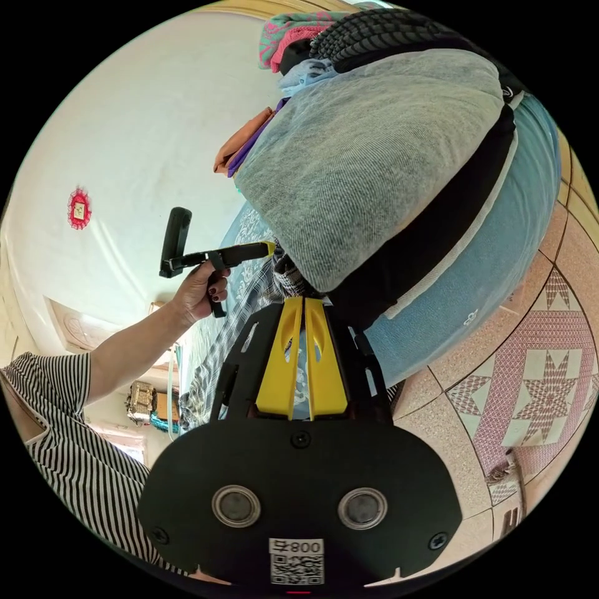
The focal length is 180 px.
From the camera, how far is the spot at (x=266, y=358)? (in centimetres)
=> ~7.7 centimetres
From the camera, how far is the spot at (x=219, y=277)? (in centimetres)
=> ~28.8 centimetres
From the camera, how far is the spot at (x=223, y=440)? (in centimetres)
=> ~4.2 centimetres
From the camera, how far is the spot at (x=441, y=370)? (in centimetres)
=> ~52.0 centimetres
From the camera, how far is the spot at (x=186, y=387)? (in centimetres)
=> ~98.8 centimetres
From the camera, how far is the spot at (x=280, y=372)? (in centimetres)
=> ~7.2 centimetres
